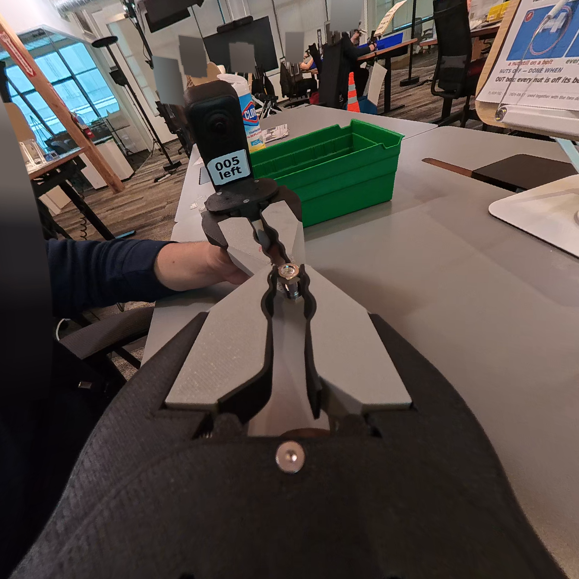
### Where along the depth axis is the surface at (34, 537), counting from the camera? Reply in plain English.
The surface at (34, 537) has a depth from the camera of 21.3cm.

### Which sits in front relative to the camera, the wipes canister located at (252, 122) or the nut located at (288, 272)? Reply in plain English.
Of the wipes canister located at (252, 122) and the nut located at (288, 272), the lower depth value goes to the nut.

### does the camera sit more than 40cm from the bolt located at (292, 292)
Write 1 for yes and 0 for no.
0

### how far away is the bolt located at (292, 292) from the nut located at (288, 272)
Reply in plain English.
From the nut located at (288, 272) to the bolt located at (292, 292) it is 1.4cm.

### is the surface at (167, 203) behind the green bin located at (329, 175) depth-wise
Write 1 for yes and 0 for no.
1

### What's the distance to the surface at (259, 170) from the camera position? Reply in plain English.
Looking through the camera, the surface at (259, 170) is about 53.8cm away.

